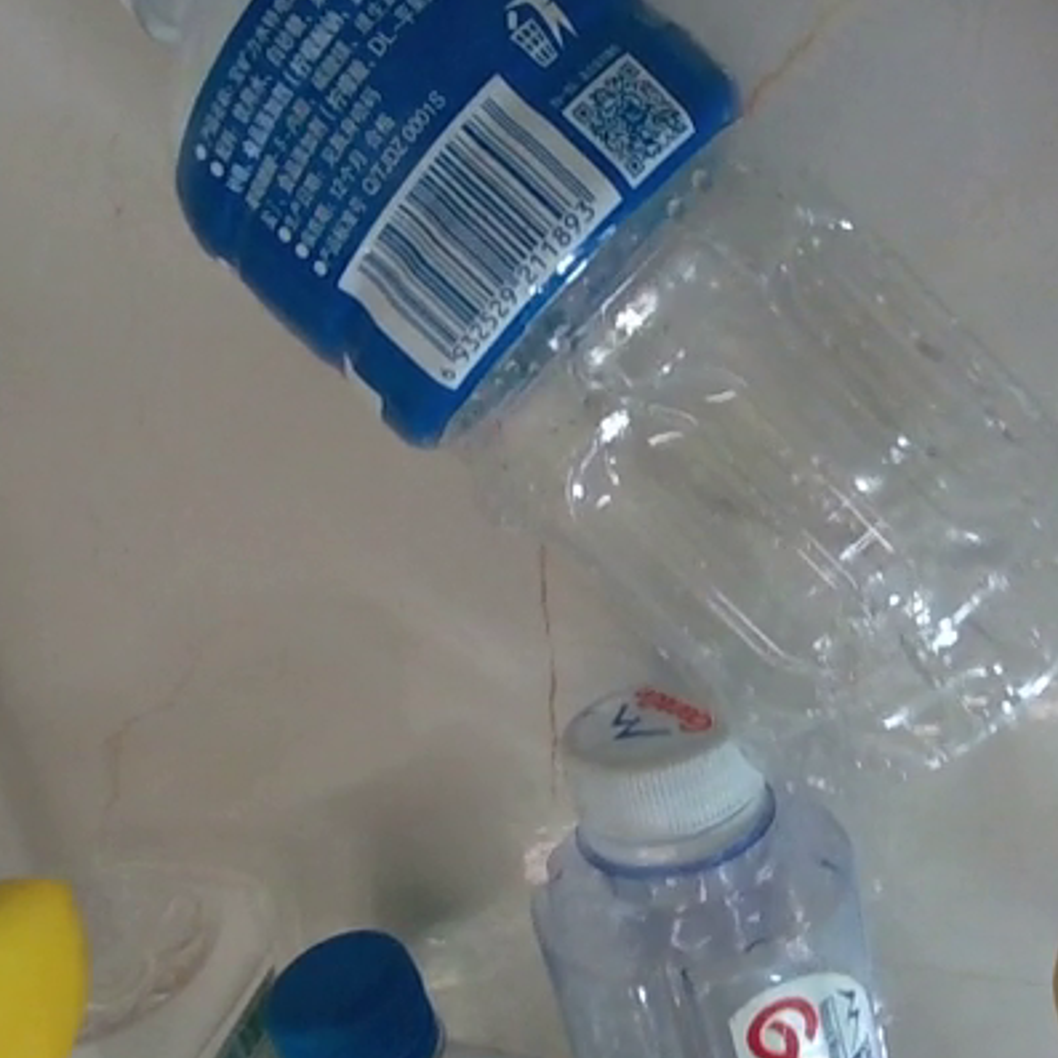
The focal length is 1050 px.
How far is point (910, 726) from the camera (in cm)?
18.7
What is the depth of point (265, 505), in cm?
20.3
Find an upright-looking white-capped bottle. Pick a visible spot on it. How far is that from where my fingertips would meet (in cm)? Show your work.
Where the fingertips would meet: pixel (572, 934), depth ≈ 9.4 cm
Upright-looking white-capped bottle: pixel (736, 990), depth ≈ 15.5 cm
Ahead = object depth − fingertip depth = 15.5 − 9.4 = 6.1 cm
Right of the fingertips ≈ 2.5 cm
Down from the fingertips ≈ 3.0 cm
Distance = √(ahead² + right² + down²) = √(6.1² + 2.5² + 3.0²) = 7.2 cm
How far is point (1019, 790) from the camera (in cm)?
18.7
